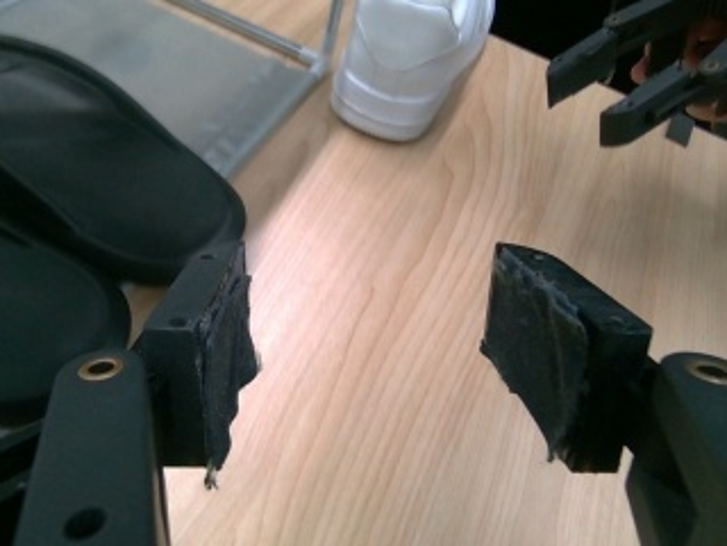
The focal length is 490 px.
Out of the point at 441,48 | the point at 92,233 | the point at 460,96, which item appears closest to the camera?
the point at 92,233

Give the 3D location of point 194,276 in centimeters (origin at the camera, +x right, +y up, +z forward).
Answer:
(-3.1, -0.1, 8.8)

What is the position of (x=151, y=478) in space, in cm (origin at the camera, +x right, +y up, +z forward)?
(-2.3, -2.2, 5.1)

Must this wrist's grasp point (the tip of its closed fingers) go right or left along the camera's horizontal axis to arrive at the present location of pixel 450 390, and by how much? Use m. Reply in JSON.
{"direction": "right", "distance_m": 0.049}

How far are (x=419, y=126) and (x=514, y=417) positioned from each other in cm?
21.3

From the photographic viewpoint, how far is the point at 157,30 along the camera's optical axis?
0.392 m

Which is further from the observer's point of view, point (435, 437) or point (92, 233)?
point (435, 437)

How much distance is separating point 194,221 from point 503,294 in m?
0.196

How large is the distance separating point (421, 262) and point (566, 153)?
187 mm

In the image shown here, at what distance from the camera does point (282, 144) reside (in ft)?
1.170

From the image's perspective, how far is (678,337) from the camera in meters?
0.347

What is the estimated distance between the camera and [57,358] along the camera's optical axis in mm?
204

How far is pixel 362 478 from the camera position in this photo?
0.806 ft

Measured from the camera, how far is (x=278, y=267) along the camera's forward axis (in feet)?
0.983

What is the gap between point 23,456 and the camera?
64 millimetres

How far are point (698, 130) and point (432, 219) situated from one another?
1.041 ft

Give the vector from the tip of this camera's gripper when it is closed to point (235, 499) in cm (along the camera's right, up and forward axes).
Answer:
(-6.1, -10.0, 11.3)

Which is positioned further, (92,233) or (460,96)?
(460,96)

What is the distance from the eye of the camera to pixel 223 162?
0.326 m

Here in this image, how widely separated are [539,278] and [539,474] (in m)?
0.217

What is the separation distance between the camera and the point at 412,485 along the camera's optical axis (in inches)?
9.84

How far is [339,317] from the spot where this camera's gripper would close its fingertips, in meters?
0.180

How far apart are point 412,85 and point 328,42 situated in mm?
99

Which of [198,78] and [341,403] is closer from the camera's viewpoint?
[341,403]

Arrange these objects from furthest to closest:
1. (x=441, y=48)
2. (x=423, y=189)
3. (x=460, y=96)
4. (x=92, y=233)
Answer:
(x=460, y=96), (x=423, y=189), (x=441, y=48), (x=92, y=233)

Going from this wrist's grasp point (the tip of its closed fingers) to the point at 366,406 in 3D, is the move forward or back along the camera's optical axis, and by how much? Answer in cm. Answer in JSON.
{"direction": "forward", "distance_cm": 15.3}

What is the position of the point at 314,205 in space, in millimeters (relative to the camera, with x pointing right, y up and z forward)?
(-34, 45, 332)
